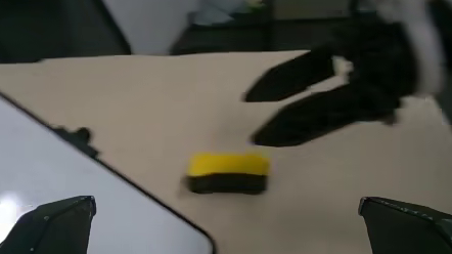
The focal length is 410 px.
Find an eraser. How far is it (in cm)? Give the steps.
Position in the image: (227, 173)
Endpoints: (187, 172), (268, 173)
Size in the image = √((268 - 187)² + (173 - 172)²) = 81 px
Real size ≈ 7.3 cm
Distance from the camera = focal length × real size / size in the image = 410 × 7.3 / 81 = 37.0 cm
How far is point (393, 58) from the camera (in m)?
0.248
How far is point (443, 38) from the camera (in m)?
0.248
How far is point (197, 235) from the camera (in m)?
0.312
